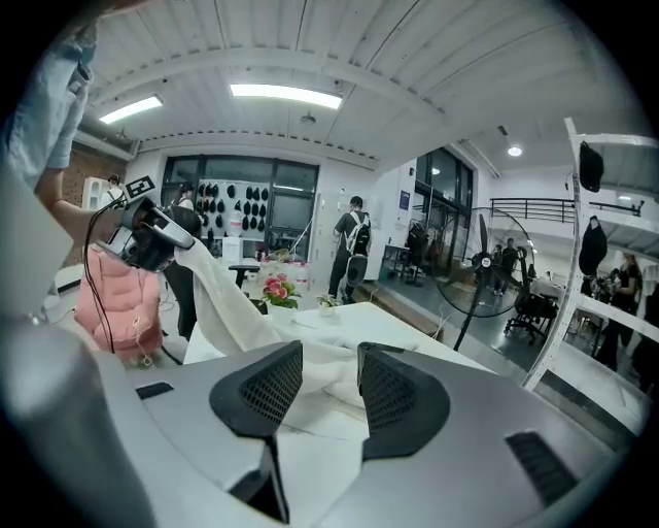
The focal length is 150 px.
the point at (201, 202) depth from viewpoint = 8.5 ft
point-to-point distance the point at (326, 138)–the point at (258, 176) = 5.2 ft
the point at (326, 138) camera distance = 8.0 ft
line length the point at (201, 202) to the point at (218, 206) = 1.4 ft
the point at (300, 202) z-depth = 10.5 ft
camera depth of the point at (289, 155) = 8.8 ft
